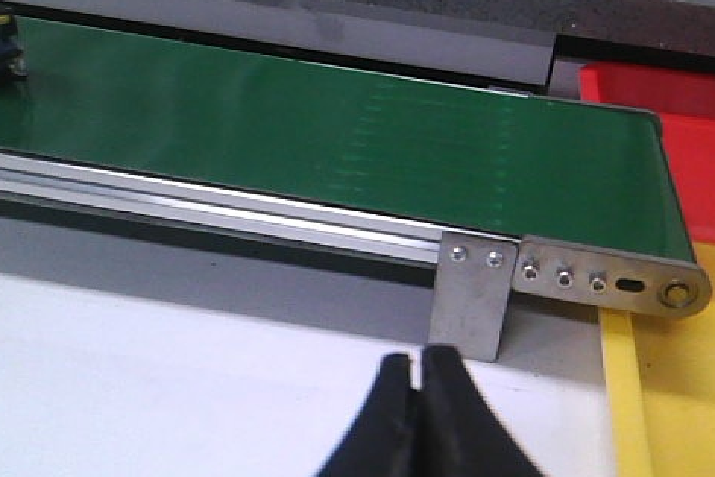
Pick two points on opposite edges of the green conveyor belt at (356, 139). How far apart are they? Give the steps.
Physical span ≈ 34.1 cm
Endpoints: (8, 86), (673, 189)
Span in pixels = √((673 − 8)² + (189 − 86)²) = 673 px
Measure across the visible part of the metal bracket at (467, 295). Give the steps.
Physical span ≈ 3.2 cm
Endpoints: (434, 291), (507, 301)
Span in pixels = √((507 − 434)² + (301 − 291)²) = 74 px
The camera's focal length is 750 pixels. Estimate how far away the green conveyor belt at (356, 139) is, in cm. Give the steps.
Distance = focal length × physical span ÷ span in pixels = 750 × 34.1 ÷ 673 = 38.0 cm
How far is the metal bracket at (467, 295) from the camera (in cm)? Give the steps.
Distance = focal length × physical span ÷ span in pixels = 750 × 3.2 ÷ 74 = 32.4 cm
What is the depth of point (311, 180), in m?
0.34
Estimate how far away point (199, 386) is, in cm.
32.3
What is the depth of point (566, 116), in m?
0.42
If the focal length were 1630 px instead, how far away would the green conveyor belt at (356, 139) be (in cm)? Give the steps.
Distance = focal length × physical span ÷ span in pixels = 1630 × 34.1 ÷ 673 = 82.6 cm
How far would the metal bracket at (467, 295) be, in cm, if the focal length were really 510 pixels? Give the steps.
Distance = focal length × physical span ÷ span in pixels = 510 × 3.2 ÷ 74 = 22.1 cm
